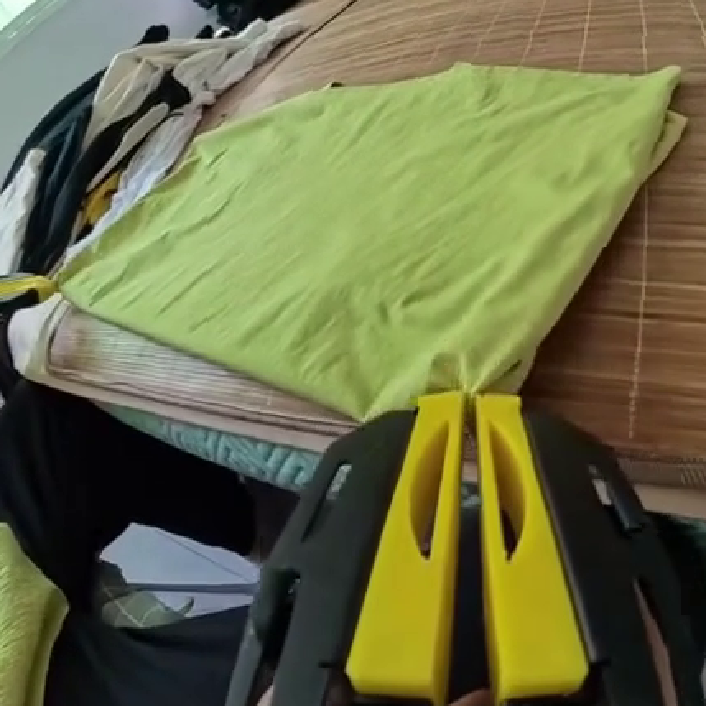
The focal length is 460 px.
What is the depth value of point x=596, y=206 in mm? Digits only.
229
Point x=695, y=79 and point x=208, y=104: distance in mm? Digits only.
860
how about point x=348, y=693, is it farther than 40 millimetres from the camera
yes
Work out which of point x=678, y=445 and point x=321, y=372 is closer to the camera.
point x=678, y=445
